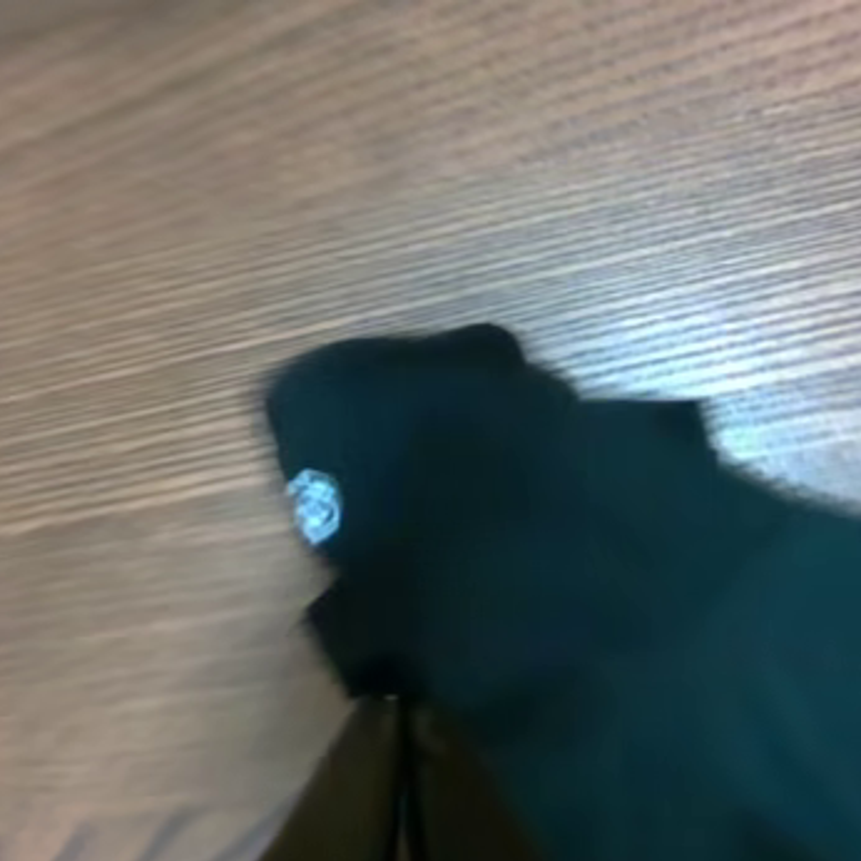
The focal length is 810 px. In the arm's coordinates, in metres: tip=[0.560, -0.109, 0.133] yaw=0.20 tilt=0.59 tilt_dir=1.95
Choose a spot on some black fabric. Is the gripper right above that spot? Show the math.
Black fabric: pixel (792, 700)
Where the gripper would land: (463, 629)
Error right in the image ~ 0.088 m
Error up in the image ~ -0.018 m
Image right, in the arm's axes = (cos(yaw), sin(yaw)) = (cos(0.20), sin(0.20)) = (0.980, 0.199)
Image up, in the arm's axes = (-sin(yaw), cos(yaw)) = (-0.199, 0.980)
Move = error right * image right + error up * image up = 0.088 * (0.980, 0.199) + (-0.018) * (-0.199, 0.980) = (0.090, 0.000) m
Goal = tip + move = (0.560, -0.109) + (0.090, 0.000) = (0.650, -0.109) m
Length of the move = sqrt(0.090**2 + 0.000**2) = 0.090 m
Lined up (within 0.02 m)? 0.090 >= 0.02, so no
